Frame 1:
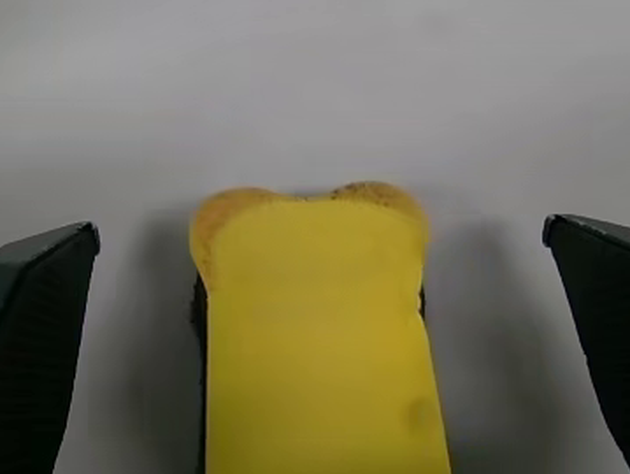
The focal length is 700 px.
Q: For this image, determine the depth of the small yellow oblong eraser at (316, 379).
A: 93 mm
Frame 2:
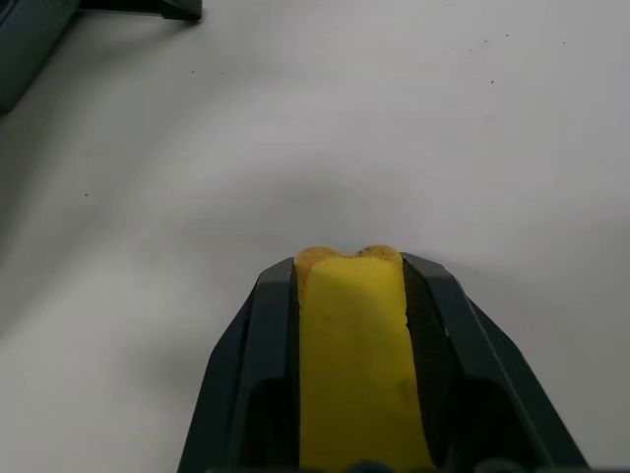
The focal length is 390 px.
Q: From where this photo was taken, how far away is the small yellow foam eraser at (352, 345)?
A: 85 mm
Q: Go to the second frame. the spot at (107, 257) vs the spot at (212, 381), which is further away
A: the spot at (107, 257)
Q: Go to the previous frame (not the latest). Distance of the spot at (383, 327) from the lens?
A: 97 mm
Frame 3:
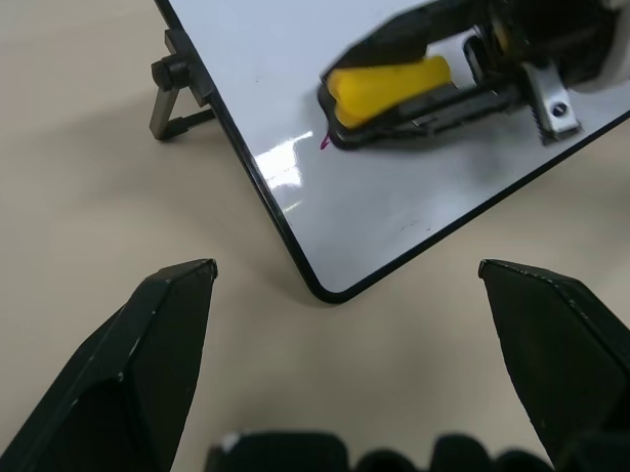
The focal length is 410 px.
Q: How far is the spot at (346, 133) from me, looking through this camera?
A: 174 mm
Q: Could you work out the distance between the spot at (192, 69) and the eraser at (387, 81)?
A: 79 mm
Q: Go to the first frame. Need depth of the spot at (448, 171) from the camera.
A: 128 mm
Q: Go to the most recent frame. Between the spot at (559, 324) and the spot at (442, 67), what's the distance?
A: 134 mm
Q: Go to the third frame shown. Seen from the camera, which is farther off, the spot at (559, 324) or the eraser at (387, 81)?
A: the eraser at (387, 81)
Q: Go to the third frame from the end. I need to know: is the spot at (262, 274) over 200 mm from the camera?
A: no
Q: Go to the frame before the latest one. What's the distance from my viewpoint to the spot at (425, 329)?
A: 77 mm
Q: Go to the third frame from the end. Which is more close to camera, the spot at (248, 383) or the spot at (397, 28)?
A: the spot at (248, 383)
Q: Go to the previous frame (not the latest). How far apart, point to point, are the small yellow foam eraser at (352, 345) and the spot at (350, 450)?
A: 21 mm
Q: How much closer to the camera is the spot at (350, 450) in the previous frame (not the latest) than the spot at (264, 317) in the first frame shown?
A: 21 mm
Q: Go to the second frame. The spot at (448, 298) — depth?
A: 74 mm
